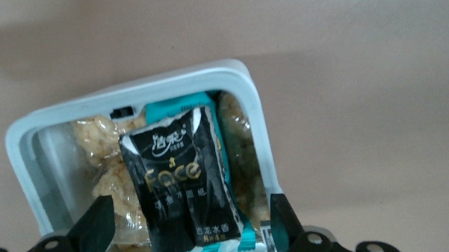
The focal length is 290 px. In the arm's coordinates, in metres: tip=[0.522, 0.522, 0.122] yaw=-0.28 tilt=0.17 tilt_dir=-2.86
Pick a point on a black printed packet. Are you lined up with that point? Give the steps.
Black printed packet: at (184, 185)
Going straight down, the gripper lands at: (192, 201)
Error right in the image ≈ -0.003 m
Error up in the image ≈ 0.015 m
Image right, in the arm's axes = (cos(yaw), sin(yaw)) = (cos(-0.28), sin(-0.28)) = (0.961, -0.276)
Image up, in the arm's axes = (-sin(yaw), cos(yaw)) = (0.276, 0.961)
Move = error right * image right + error up * image up = -0.003 * (0.961, -0.276) + 0.015 * (0.276, 0.961) = (0.001, 0.015) m
New position = tip + move = (0.522, 0.522) + (0.001, 0.015) = (0.523, 0.537) m
Distance to move = sqrt(0.001^2 + 0.015^2) = 0.015 m
Lined up (within 0.02 m)? 0.015 < 0.02, so yes
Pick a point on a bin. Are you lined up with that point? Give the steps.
Bin: at (22, 140)
Going straight down, the gripper lands at: (192, 201)
Error right in the image ≈ -0.103 m
Error up in the image ≈ 0.033 m
Image right, in the arm's axes = (cos(yaw), sin(yaw)) = (cos(-0.28), sin(-0.28)) = (0.961, -0.276)
Image up, in the arm's axes = (-sin(yaw), cos(yaw)) = (0.276, 0.961)
Move = error right * image right + error up * image up = -0.103 * (0.961, -0.276) + 0.033 * (0.276, 0.961) = (-0.090, 0.060) m
New position = tip + move = (0.522, 0.522) + (-0.090, 0.060) = (0.432, 0.582) m
Distance to move = sqrt((-0.090)^2 + 0.060^2) = 0.108 m
Lined up (within 0.02 m)? 0.108 >= 0.02, so no
